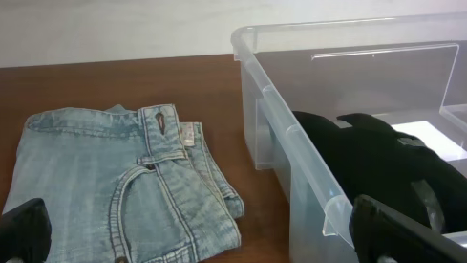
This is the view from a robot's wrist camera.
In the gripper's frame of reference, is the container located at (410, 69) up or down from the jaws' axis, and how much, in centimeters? Go 5.8 cm down.
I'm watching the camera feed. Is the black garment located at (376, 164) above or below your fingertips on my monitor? In the camera image, the black garment located at (376, 164) is above the fingertips.
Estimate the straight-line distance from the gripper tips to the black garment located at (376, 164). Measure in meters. Looks like 0.213 m.
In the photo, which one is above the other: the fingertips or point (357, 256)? The fingertips appear above point (357, 256) in the photo.
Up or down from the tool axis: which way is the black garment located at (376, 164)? It's down in the gripper's frame.
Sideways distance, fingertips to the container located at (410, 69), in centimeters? About 26.1 cm to the right, I think.
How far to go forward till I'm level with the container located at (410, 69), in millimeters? 296 mm ahead.
